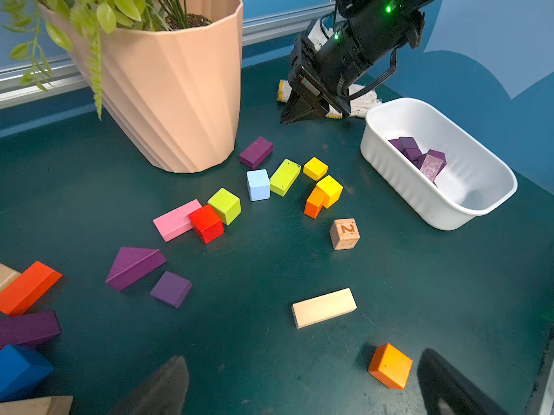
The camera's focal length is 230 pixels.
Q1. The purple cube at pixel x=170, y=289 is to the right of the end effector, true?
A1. No

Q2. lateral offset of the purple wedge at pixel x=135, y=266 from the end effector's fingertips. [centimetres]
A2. Close to 18.0 cm left.

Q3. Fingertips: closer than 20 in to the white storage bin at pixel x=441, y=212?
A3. Yes

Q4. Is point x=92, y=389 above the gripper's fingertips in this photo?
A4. No.

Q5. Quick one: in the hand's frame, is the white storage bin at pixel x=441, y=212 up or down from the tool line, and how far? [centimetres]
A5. It's 5.0 cm down.

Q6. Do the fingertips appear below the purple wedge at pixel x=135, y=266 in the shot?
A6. Yes.

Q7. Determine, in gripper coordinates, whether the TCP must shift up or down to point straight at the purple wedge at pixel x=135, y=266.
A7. The gripper should go down.

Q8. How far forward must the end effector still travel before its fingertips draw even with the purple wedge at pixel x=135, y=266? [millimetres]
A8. 145 mm from the fingertips.

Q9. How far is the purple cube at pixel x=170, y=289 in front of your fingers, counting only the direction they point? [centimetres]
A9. Estimated 13.6 cm.

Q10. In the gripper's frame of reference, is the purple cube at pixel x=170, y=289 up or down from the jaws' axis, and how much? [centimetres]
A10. Move the gripper 8.5 cm down.

